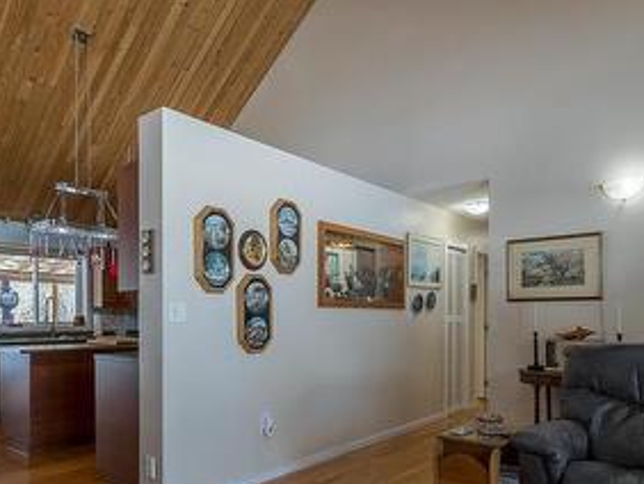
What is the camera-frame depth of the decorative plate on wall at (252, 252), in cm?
374.2
